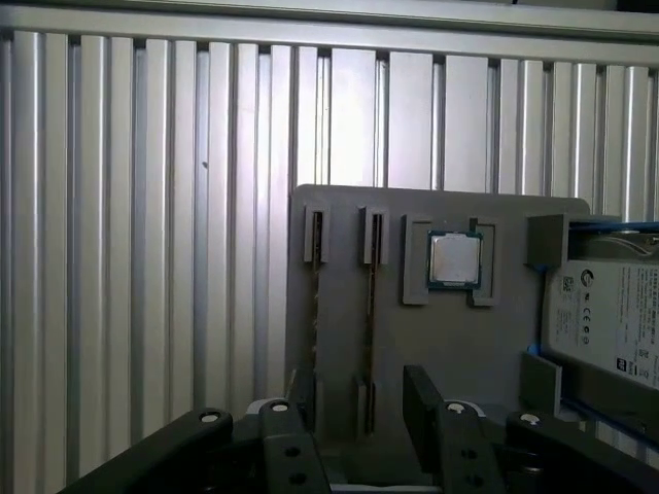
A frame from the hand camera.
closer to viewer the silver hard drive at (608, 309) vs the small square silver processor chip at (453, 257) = The silver hard drive
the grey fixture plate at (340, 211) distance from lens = 26.4 centimetres
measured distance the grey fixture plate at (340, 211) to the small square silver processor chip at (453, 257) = 7.8 centimetres
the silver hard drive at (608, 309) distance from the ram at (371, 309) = 13.1 centimetres
